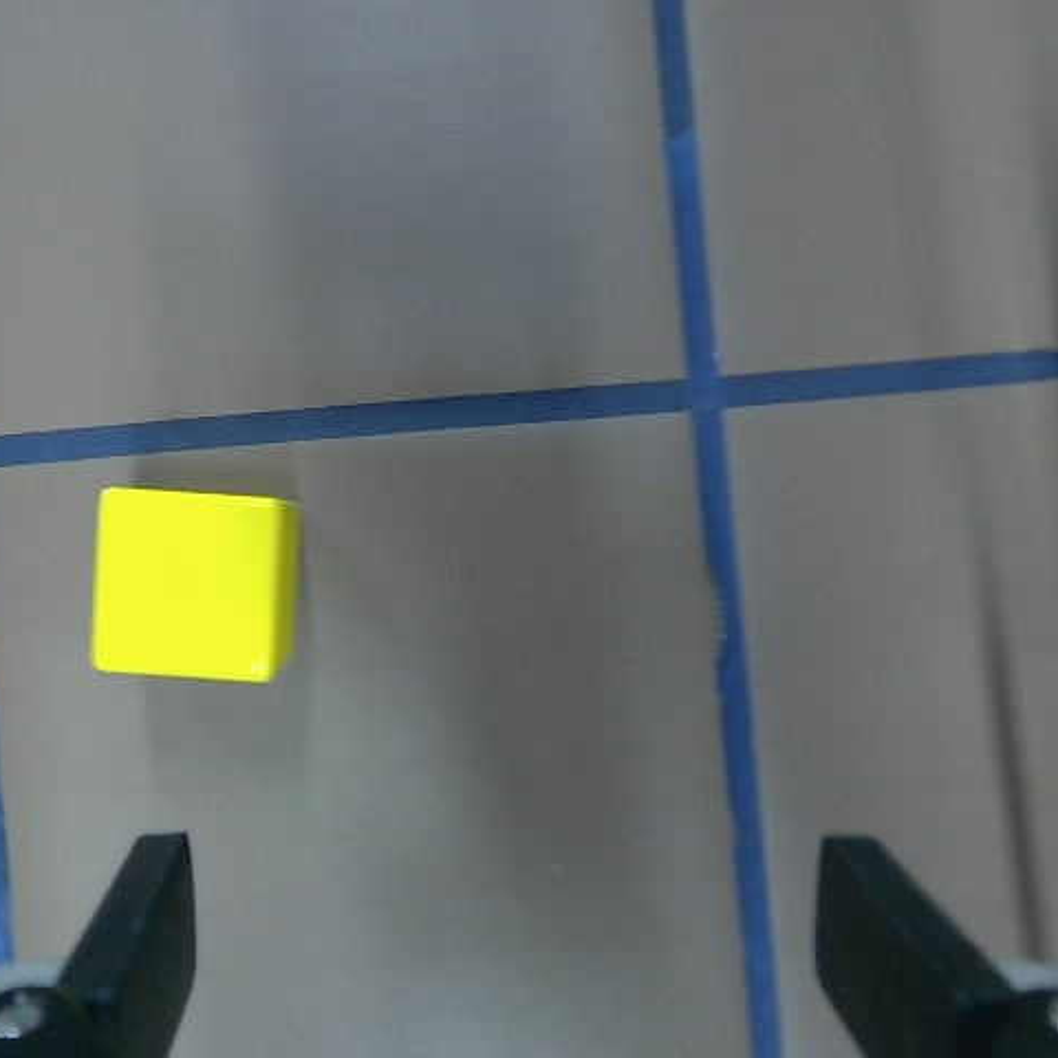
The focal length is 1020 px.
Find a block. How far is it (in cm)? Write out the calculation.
Position in the image: (192, 587)
Edges: (190, 679), (201, 492)
Apparent size = √((201 - 190)² + (679 - 492)²) = 187 px
True size ≈ 5.0 cm
Depth = focal length · true size / apparent size = 1020 · 5.0 / 187 = 27.3 cm
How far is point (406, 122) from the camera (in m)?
0.32
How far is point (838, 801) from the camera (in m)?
0.32
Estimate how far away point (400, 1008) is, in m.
0.32
